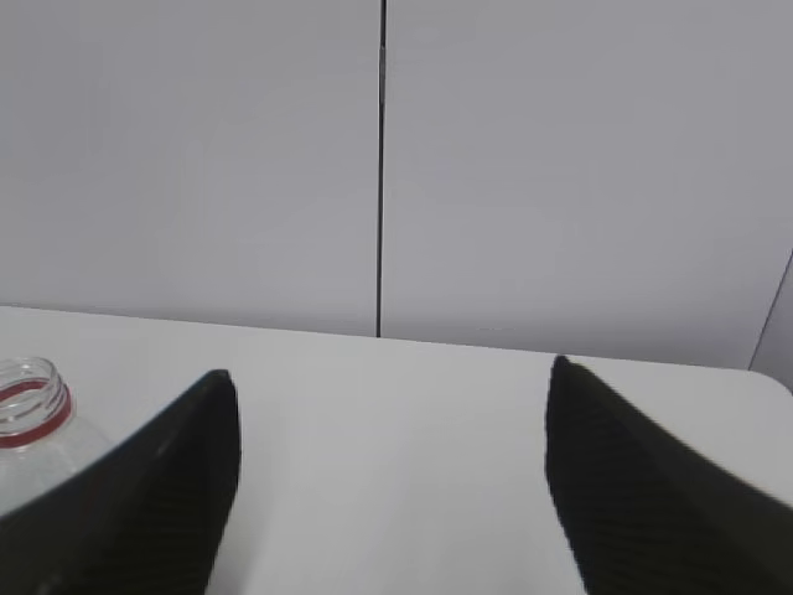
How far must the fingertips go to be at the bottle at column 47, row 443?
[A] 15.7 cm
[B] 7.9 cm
[A]
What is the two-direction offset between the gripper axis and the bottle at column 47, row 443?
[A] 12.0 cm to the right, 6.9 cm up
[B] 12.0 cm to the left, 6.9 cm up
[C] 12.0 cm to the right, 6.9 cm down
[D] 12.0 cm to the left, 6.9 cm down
[D]
